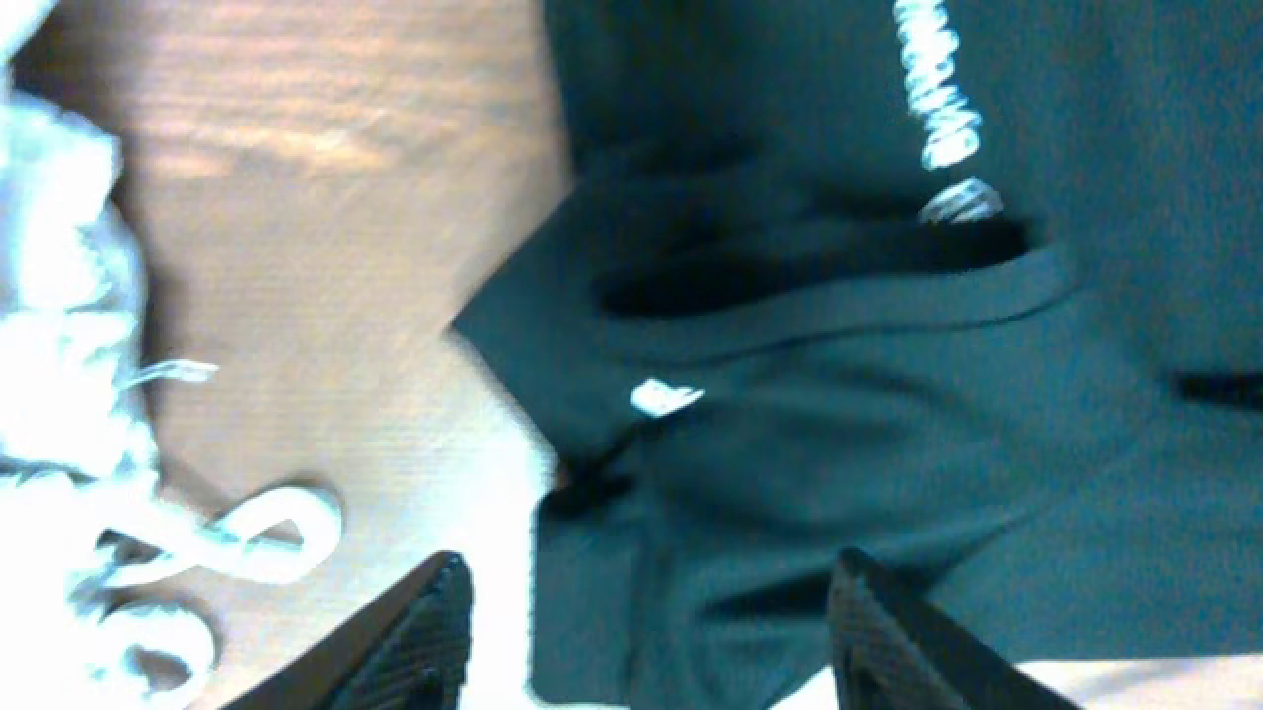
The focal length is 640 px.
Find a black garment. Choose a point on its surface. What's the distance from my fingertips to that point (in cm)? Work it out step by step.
Where the fingertips would meet: at (630, 582), depth: about 9.5 cm
Black garment: at (936, 425), depth: about 20.4 cm
Forward = object depth - fingertip depth = 20.4 - 9.5 = 10.9 cm
Right of the fingertips: about 9.7 cm
Down from the fingertips: about -1.2 cm
Straight-line distance = sqrt(forward^2 + right^2 + down^2) = sqrt(10.9^2 + 9.7^2 + (-1.2)^2) = 14.6 cm
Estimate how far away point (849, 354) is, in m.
0.20
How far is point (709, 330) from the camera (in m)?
0.20
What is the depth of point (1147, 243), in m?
0.22
